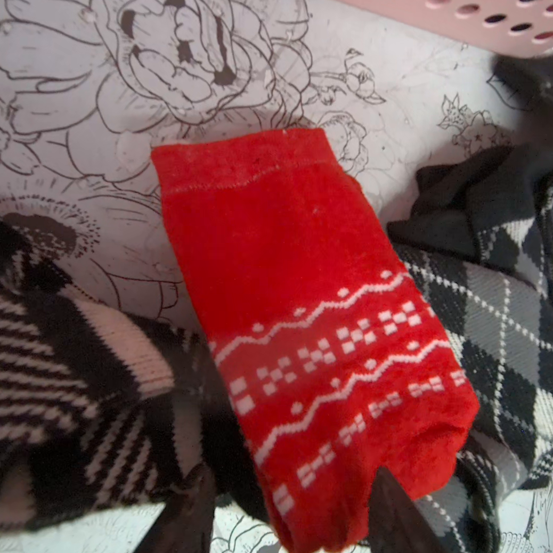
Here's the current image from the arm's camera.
### How far left or right of the fingertips is the red sock at pixel (351, 392)?
0.02 meters to the right.

### What's the depth to the red sock at pixel (351, 392)?
A) 0.17 meters
B) 0.11 meters
B

### How far forward along the approach axis does the pink basket at pixel (514, 13) sit relative to the gripper's fingertips?
A) 0.11 meters
B) 0.07 meters
A

### I need to line up with the pink basket at pixel (514, 13). How far sideways?
A) 0.09 meters to the right
B) 0.09 meters to the left
A

### How much higher or lower than the tool line is the pink basket at pixel (514, 13), as seen by the wrist camera?
A) 0.11 meters down
B) 0.11 meters up
B

### In the gripper frame, how far must I translate up or down so I'm aligned with the red sock at pixel (351, 392)?
0.01 meters up.

